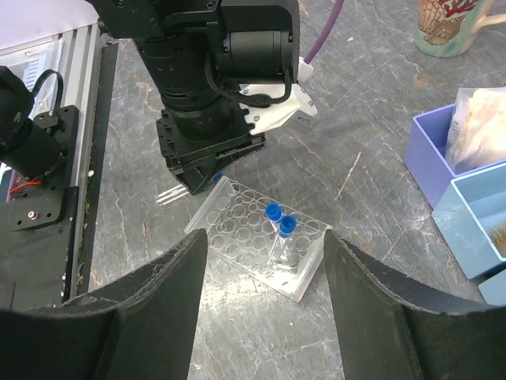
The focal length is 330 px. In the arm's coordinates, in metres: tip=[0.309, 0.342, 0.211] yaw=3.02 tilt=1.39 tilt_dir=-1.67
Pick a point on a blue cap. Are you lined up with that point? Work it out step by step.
Blue cap: pixel (274, 213)
Where the gripper would land if lowered straight down: (294, 316)
Error right in the image ~ -0.008 m
Error up in the image ~ 0.067 m
Image right, in the arm's axes = (cos(yaw), sin(yaw)) = (cos(3.02), sin(3.02)) = (-0.993, 0.121)
Image up, in the arm's axes = (-sin(yaw), cos(yaw)) = (-0.121, -0.993)
Move = error right * image right + error up * image up = -0.008 * (-0.993, 0.121) + 0.067 * (-0.121, -0.993) = (0.000, -0.067) m
Target = tip + move = (0.309, 0.342) + (0.000, -0.067) = (0.309, 0.275) m
Length of the move = sqrt(0.000**2 + (-0.067)**2) = 0.067 m
Lined up (within 0.02 m)? 0.067 >= 0.02, so no
